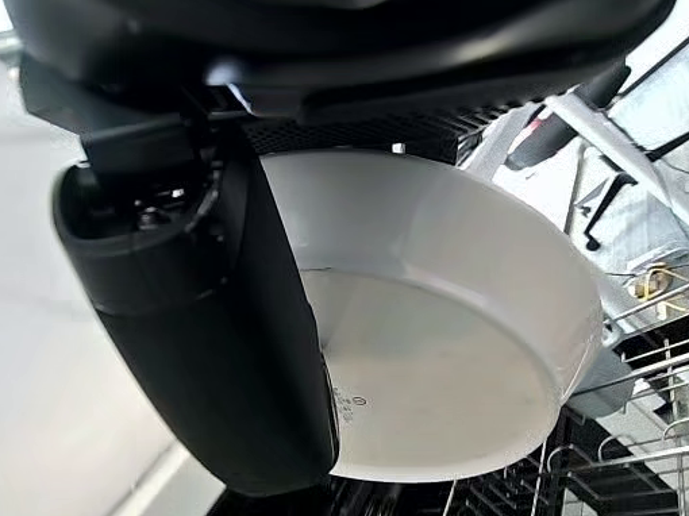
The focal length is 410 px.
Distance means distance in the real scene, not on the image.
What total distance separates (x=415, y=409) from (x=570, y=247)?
0.069 m

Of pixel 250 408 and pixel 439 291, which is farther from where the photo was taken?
pixel 439 291

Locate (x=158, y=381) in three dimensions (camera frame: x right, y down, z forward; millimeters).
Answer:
(-30, 20, 63)

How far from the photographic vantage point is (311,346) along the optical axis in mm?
77

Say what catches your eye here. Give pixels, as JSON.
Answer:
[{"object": "rack wires", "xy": [673, 355]}]

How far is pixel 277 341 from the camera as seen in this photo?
0.214ft

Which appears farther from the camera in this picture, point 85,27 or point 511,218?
point 511,218

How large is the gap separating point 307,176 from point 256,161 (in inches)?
1.48

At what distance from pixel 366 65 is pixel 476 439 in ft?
0.431

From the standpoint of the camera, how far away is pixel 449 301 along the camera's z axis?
0.103 metres

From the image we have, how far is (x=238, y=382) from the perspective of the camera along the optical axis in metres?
0.065

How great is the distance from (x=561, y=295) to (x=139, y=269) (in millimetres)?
113

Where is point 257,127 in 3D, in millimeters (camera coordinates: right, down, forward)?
(-17, -25, 77)

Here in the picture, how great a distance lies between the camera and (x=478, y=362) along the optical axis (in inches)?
4.65

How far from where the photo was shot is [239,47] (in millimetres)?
46

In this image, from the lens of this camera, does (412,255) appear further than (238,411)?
Yes

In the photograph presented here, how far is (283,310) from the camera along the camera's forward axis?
0.066 metres

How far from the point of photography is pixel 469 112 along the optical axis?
6.8 cm
